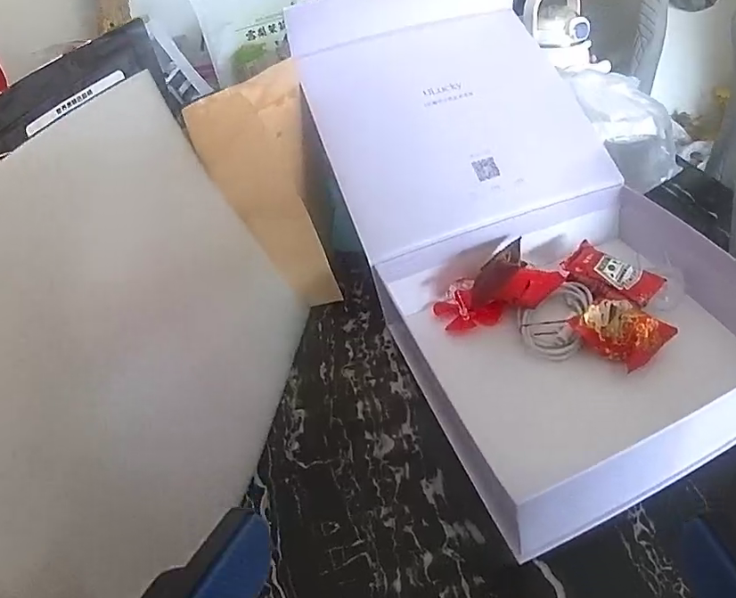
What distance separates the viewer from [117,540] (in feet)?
0.808

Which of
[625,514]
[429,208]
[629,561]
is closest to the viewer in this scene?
[629,561]

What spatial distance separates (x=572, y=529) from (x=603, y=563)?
2.5 centimetres

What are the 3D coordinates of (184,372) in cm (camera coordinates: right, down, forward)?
(-11.4, 4.2, 32.2)

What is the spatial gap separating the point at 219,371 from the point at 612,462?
0.246 metres

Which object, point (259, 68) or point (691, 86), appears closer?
point (259, 68)

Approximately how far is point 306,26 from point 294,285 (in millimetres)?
231

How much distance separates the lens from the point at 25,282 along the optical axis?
22.1 centimetres

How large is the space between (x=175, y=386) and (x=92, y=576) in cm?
12.3

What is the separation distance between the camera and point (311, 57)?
470mm

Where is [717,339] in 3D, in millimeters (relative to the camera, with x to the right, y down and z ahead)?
(245, 25, 329)

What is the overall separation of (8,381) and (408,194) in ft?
1.005

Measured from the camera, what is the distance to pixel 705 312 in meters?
0.352

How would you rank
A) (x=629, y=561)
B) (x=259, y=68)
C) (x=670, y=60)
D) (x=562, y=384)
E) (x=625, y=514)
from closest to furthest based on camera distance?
(x=629, y=561)
(x=625, y=514)
(x=562, y=384)
(x=259, y=68)
(x=670, y=60)

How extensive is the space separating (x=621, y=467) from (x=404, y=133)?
310mm

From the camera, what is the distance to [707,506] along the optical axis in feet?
0.794

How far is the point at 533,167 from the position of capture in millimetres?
420

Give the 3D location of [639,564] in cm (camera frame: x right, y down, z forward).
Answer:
(13.6, 13.7, 23.2)

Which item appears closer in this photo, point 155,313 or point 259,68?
point 155,313

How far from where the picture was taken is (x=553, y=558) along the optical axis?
0.251 meters

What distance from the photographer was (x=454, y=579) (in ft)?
0.843

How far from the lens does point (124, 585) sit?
0.242m

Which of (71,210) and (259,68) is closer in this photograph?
(71,210)
